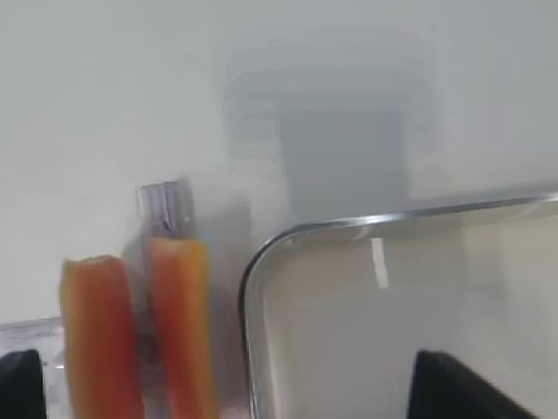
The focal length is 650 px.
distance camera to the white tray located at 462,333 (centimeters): 27.3
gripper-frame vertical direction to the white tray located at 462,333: down
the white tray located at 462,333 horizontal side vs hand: right
